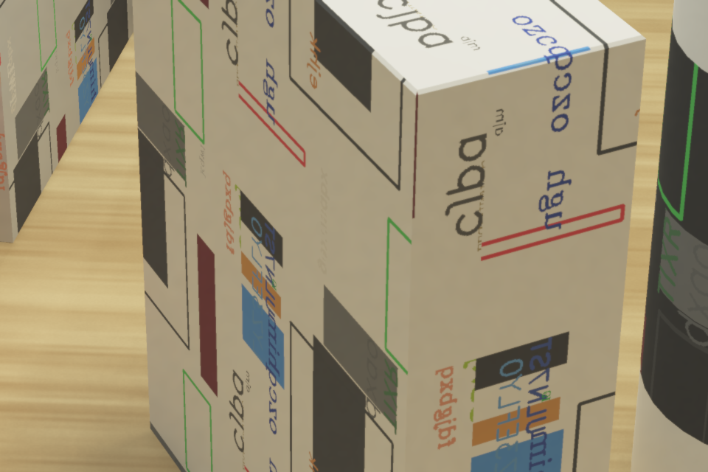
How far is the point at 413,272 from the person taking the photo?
561 millimetres

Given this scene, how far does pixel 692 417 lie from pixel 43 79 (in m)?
0.29

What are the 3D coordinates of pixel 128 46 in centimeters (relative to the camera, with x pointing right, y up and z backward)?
(-8.9, 7.5, -97.8)

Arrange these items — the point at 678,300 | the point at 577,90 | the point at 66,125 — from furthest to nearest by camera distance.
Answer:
the point at 66,125
the point at 678,300
the point at 577,90

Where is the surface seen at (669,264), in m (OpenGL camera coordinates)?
(0.088, -0.008, -0.690)

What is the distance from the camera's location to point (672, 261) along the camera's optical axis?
68.8 cm

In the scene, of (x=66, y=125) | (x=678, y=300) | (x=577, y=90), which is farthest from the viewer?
(x=66, y=125)

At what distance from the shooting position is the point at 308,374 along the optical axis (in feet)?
2.08

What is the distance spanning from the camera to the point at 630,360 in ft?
2.64

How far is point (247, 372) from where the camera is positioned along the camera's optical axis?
676 mm

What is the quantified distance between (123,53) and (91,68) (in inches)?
1.74

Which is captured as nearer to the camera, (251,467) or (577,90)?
(577,90)

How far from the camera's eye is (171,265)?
2.337ft

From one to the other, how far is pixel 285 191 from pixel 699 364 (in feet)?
0.47

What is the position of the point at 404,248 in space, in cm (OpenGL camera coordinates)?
(1.1, -0.3, -56.1)

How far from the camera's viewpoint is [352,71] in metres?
0.56

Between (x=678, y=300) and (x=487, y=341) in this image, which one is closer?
(x=487, y=341)

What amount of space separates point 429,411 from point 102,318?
0.838 ft

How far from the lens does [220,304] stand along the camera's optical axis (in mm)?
682

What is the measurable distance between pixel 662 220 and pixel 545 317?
0.11 metres

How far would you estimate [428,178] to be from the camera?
1.802 ft

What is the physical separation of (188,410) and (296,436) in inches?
3.32

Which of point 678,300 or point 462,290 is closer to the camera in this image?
point 462,290
